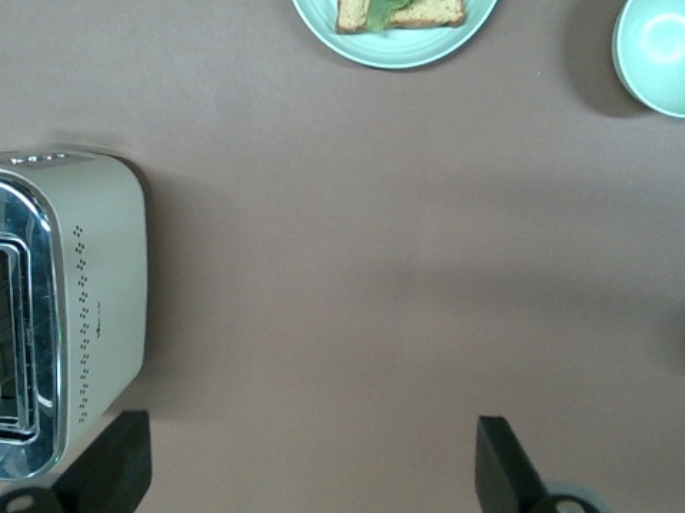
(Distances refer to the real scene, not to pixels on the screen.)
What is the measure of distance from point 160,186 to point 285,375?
0.238 meters

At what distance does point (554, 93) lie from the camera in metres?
0.518

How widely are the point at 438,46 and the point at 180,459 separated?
1.709 feet

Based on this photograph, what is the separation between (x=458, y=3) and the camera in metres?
0.483

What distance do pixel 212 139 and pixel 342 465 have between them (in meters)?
0.381

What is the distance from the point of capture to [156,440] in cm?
63.3

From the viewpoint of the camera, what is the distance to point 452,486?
62.7 cm

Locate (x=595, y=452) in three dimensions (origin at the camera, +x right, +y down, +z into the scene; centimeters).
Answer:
(27.7, 21.4, 60.7)

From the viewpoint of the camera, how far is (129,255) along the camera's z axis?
1.690 ft

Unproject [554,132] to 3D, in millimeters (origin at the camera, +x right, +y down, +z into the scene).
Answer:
(204, -120, 527)

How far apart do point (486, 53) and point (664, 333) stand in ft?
1.118

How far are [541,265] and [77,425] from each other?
449 mm

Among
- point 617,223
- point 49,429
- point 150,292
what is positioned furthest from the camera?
point 150,292

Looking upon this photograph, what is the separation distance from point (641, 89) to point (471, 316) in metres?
0.268

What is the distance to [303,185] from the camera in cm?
55.3

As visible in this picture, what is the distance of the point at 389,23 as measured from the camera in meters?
0.491

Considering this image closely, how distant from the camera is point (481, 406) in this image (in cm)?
60.1

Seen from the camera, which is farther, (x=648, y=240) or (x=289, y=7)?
(x=648, y=240)

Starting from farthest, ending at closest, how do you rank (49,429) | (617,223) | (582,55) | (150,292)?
(150,292), (617,223), (582,55), (49,429)

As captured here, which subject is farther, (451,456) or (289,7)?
(451,456)

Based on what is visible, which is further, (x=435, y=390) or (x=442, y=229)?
(x=435, y=390)

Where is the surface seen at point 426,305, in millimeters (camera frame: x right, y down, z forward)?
(87, 50, 576)

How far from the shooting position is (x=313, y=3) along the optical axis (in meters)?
0.496
